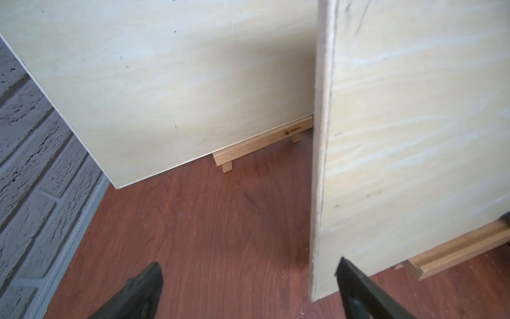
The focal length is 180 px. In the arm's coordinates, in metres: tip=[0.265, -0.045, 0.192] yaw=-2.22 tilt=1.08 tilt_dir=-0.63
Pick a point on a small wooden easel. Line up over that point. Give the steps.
Small wooden easel: at (291, 130)
Spot straight below the gripper: (256, 285)
Gap right in the image: about 0.068 m
Gap up in the image: about 0.223 m
Image right, in the arm's axes = (cos(yaw), sin(yaw)) = (cos(-2.22), sin(-2.22)) = (-0.605, -0.797)
Image up, in the arm's axes = (-sin(yaw), cos(yaw)) = (0.797, -0.605)
Move = gap right * image right + gap up * image up = 0.068 * (-0.605, -0.797) + 0.223 * (0.797, -0.605) = (0.137, -0.189) m
Target = tip + move = (0.265, -0.045) + (0.137, -0.189) = (0.402, -0.234) m
Distance to move = sqrt(0.137^2 + (-0.189)^2) = 0.233 m
Lined up already (within 0.02 m)? 0.233 >= 0.02, so no
